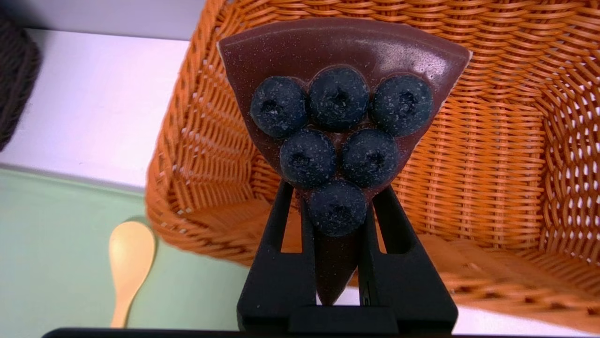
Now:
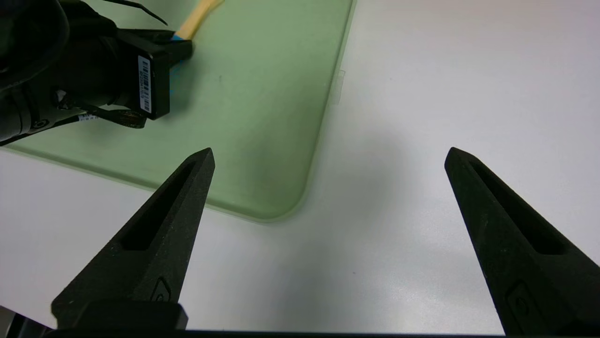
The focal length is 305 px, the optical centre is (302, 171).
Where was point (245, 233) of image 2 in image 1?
out of view
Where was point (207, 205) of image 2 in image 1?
out of view
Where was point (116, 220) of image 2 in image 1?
out of view
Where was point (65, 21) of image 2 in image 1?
out of view
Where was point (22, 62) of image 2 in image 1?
out of view
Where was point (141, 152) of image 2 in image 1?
out of view
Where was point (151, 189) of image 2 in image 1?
out of view
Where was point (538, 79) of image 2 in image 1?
out of view
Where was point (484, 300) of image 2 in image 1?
out of view
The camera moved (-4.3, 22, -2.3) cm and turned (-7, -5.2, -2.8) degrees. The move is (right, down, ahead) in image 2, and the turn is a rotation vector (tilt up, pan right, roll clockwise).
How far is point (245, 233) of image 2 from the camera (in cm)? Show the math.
In image 1: out of view, so can't triangulate
Depth by eye ~ 25.2 cm
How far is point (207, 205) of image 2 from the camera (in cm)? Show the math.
In image 1: out of view, so can't triangulate
Depth by eye ~ 25.8 cm
